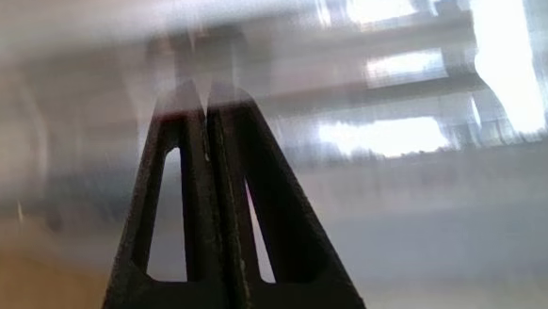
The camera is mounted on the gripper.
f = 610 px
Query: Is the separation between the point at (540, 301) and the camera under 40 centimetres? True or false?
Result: false
